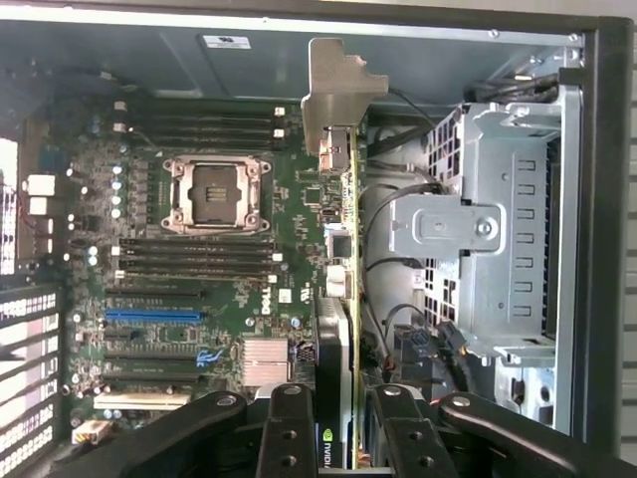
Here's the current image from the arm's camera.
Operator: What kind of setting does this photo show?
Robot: It shows the inside of an opened desktop computer case.
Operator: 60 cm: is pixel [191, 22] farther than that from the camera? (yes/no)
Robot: No
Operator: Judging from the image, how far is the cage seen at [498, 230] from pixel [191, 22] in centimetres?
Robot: Approximately 25.7 cm
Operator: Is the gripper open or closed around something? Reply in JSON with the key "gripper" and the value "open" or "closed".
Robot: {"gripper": "closed"}
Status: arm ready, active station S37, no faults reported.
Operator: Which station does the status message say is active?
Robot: Station S37
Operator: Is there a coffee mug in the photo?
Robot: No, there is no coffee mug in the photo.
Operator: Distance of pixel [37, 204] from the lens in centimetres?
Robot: Approximately 34.2 cm
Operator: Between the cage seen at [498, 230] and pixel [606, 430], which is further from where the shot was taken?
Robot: The cage seen at [498, 230]
